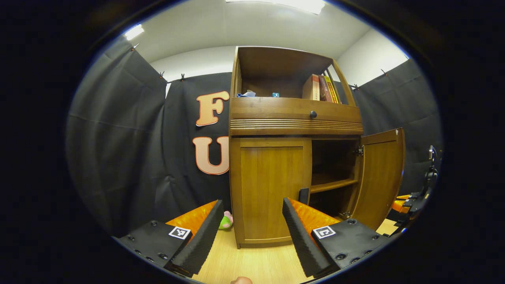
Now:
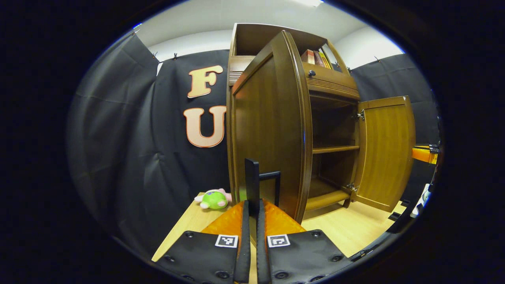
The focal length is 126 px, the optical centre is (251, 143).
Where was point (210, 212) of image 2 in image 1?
hidden
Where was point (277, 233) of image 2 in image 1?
on the gripper
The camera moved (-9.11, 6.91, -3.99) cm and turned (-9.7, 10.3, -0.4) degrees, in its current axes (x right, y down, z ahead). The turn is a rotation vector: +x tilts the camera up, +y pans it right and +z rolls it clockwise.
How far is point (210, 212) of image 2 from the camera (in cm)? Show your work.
Match in image 1: hidden, so can't triangulate
Depth by eye ≈ 52.7 cm
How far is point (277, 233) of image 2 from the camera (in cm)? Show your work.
Match in image 1: it moves with the camera, so can't triangulate
Depth by eye ≈ 7.3 cm
